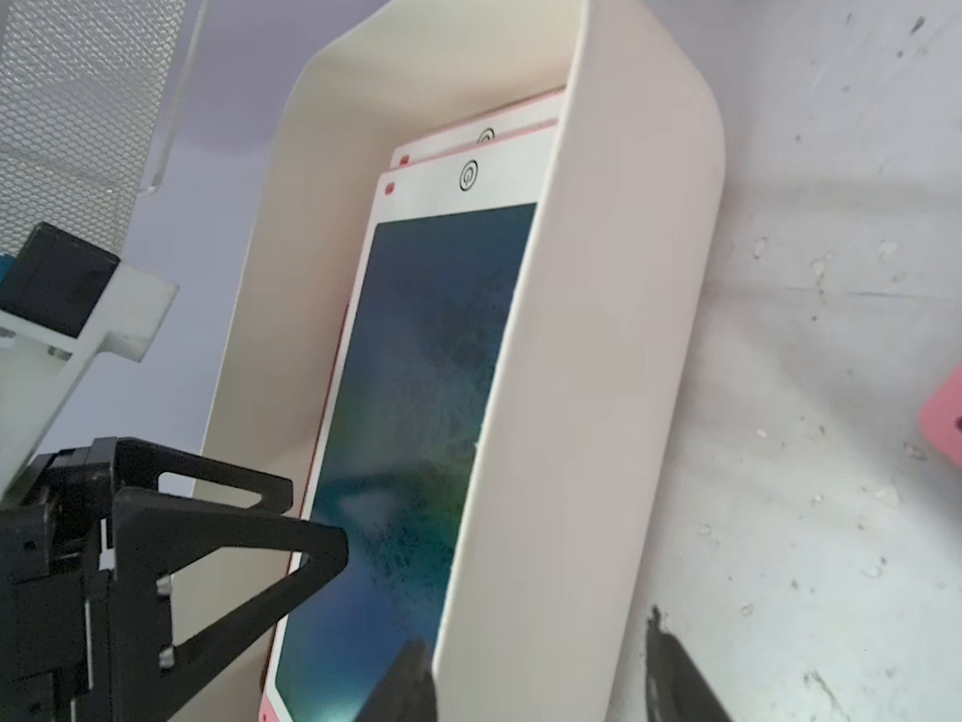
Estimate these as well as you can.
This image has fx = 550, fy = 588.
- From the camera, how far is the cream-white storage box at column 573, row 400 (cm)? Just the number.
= 13
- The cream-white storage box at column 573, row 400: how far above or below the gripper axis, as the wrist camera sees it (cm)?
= 2 up
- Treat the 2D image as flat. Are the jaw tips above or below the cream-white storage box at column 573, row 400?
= below
